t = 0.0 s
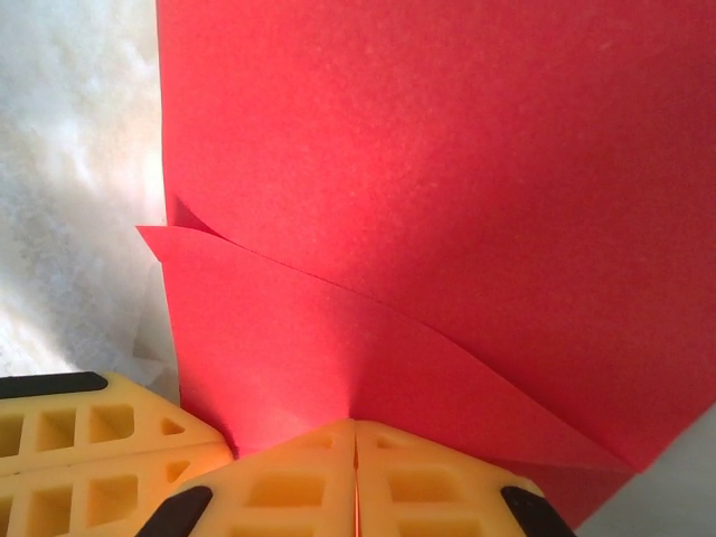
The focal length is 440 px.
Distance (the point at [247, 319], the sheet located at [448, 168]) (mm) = 56
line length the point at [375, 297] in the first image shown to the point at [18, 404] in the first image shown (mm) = 94
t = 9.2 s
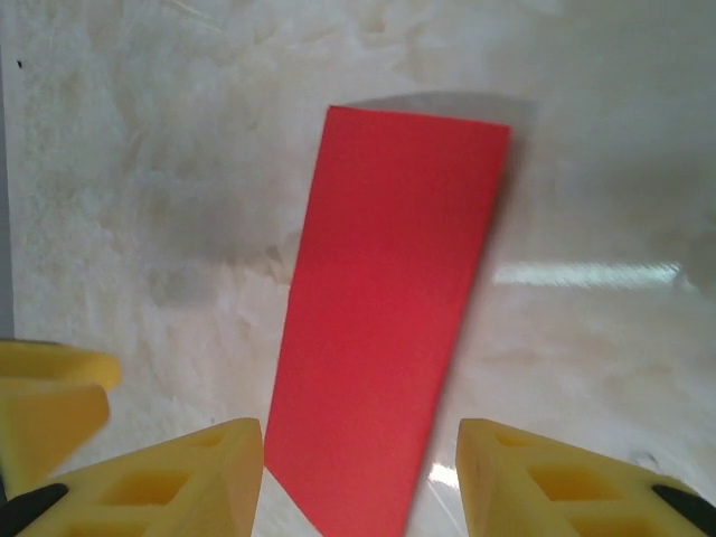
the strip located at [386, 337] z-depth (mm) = 185
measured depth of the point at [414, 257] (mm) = 175
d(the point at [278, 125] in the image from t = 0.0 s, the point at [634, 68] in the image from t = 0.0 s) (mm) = 49
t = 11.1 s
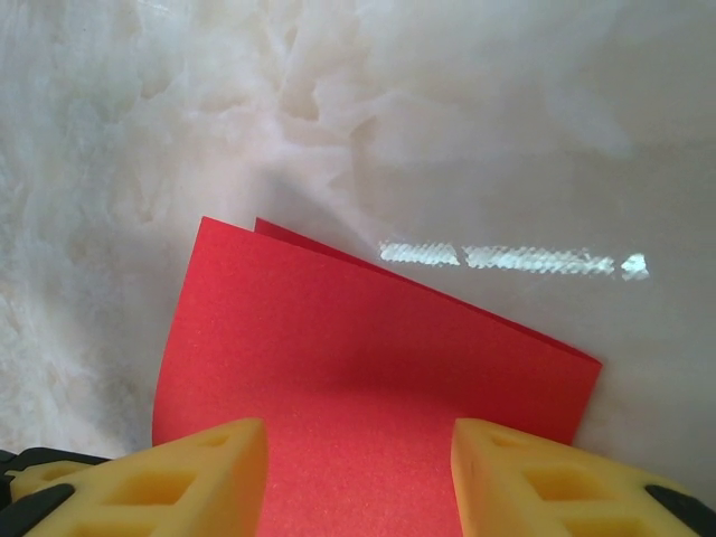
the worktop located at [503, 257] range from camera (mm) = 87
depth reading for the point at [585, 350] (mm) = 80
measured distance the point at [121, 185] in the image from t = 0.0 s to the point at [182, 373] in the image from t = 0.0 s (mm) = 51
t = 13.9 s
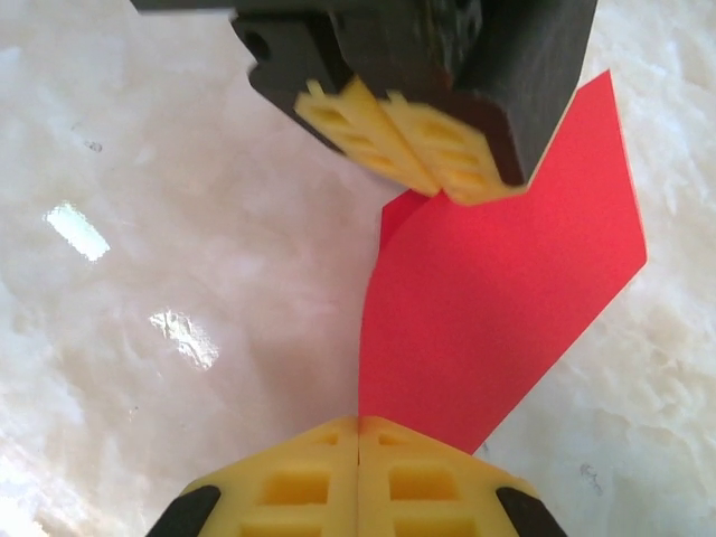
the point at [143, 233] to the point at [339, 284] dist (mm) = 72
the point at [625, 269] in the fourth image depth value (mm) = 200
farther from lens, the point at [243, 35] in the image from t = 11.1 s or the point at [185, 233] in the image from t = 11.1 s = point at [185, 233] in the image from t = 11.1 s
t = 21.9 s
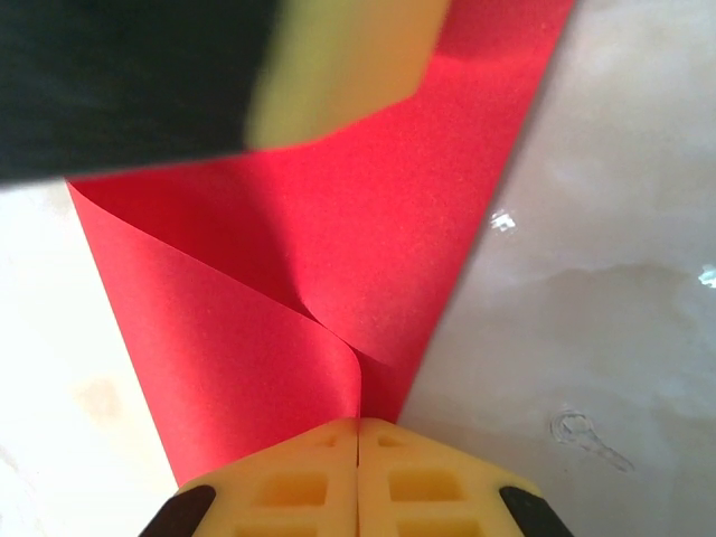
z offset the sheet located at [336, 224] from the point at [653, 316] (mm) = 20
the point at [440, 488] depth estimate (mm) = 71
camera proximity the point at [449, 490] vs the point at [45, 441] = point at [449, 490]
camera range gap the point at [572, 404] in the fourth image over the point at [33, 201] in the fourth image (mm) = 42
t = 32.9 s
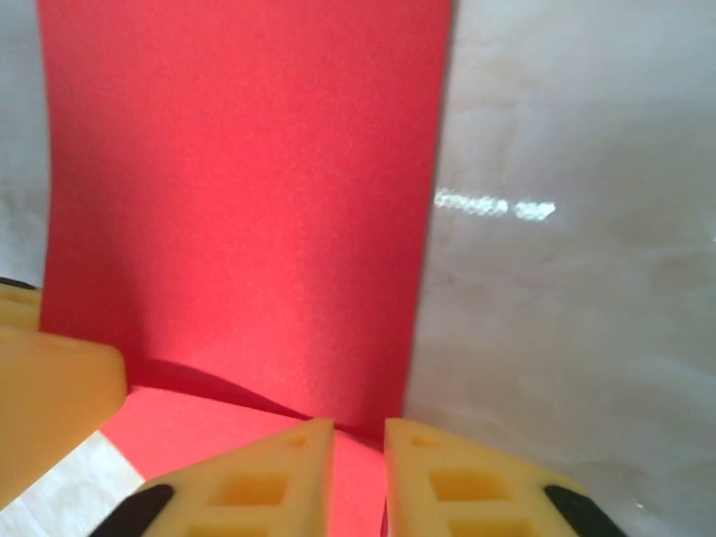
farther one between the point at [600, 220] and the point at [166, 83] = point at [166, 83]
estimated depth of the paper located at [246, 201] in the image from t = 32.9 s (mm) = 104
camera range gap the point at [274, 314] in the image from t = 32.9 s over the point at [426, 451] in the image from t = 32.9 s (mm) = 33
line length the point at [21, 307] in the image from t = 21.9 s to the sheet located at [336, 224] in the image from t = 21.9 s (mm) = 122
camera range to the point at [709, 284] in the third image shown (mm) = 68
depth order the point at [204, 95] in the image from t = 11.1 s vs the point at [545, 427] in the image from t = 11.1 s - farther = point at [204, 95] in the image from t = 11.1 s
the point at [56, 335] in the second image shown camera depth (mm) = 435
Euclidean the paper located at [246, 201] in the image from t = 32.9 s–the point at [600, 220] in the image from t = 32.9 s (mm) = 75
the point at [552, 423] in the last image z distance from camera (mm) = 85
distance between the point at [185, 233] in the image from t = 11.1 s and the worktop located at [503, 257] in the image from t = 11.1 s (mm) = 109
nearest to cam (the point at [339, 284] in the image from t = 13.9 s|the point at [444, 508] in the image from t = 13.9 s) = point at [444, 508] in the image from t = 13.9 s
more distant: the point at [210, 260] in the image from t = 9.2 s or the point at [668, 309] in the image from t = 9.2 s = point at [210, 260] in the image from t = 9.2 s
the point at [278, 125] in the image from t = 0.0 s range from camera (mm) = 71
